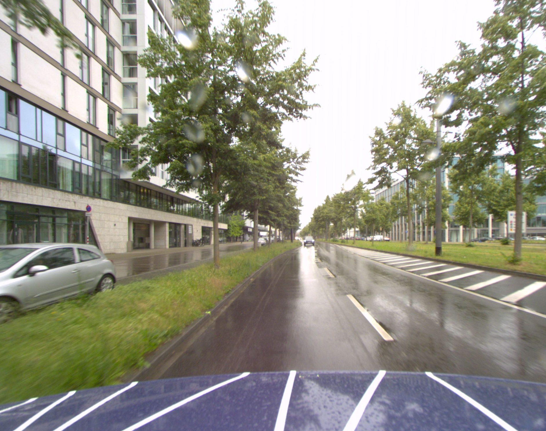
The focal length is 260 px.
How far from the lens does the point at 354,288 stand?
8.24 m

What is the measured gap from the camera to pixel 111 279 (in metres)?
7.33

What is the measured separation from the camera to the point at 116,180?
2582 cm

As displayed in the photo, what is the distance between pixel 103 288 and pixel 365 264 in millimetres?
12155

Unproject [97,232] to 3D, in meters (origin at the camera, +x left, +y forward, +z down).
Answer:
(14.08, 22.67, 1.45)

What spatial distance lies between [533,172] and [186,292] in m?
27.2

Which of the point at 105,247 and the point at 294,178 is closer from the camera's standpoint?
the point at 294,178

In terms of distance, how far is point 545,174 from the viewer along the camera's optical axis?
17356 mm

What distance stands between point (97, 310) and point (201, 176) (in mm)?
6799

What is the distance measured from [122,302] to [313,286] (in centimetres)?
556

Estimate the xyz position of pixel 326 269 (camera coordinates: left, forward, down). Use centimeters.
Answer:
(-283, 1331, 280)

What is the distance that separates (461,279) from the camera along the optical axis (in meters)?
8.86

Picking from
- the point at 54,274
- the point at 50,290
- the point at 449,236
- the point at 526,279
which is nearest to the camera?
the point at 50,290

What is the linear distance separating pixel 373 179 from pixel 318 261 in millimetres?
9531

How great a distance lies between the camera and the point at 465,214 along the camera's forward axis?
4550 centimetres

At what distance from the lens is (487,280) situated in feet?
28.1

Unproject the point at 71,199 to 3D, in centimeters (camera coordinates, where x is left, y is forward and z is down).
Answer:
(1431, 2044, -106)

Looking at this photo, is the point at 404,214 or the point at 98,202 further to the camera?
the point at 404,214

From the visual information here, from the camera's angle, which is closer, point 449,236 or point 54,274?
point 54,274

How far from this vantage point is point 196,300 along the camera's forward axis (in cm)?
601

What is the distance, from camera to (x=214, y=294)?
22.0 ft

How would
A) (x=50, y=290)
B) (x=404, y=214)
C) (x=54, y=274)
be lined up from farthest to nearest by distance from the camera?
(x=404, y=214)
(x=54, y=274)
(x=50, y=290)

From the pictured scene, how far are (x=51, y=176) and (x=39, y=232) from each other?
18.3 ft
